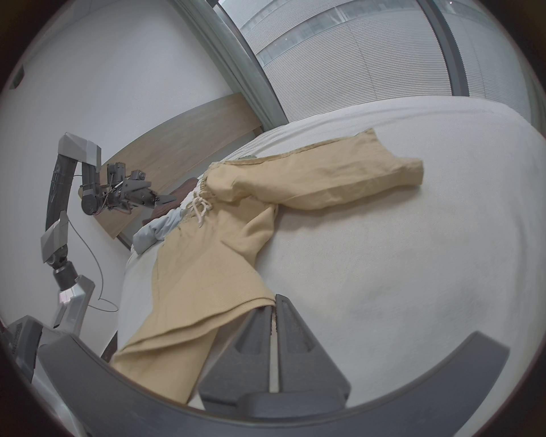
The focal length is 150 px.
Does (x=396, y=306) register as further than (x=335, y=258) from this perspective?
No

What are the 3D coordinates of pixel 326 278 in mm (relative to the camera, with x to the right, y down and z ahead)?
(42, 46, 106)

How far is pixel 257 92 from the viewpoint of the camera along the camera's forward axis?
100.1 cm

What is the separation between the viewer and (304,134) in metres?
0.501

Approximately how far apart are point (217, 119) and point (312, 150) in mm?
1072

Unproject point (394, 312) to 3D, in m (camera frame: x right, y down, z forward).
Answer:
(0.074, 0.057, 0.063)

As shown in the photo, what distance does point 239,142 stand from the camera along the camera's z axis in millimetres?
1225

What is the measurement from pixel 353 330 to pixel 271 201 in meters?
0.154

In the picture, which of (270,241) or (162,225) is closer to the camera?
(270,241)

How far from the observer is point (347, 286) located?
0.093 m

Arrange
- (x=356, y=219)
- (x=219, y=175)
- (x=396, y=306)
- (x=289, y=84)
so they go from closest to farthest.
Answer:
(x=396, y=306), (x=356, y=219), (x=219, y=175), (x=289, y=84)

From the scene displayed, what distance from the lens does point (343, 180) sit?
13.6 cm

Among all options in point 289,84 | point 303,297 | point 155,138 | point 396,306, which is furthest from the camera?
point 289,84

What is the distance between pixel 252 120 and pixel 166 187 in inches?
37.59

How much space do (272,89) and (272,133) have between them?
0.566m

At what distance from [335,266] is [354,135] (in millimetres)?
321

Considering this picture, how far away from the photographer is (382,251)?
9.6 cm

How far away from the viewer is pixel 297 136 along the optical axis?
51.3cm

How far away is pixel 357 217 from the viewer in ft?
0.433

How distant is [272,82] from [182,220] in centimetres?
138.8

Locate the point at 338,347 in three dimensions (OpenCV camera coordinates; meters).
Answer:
(0.039, 0.077, 0.066)

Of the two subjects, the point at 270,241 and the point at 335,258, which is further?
the point at 270,241

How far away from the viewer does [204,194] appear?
358 mm
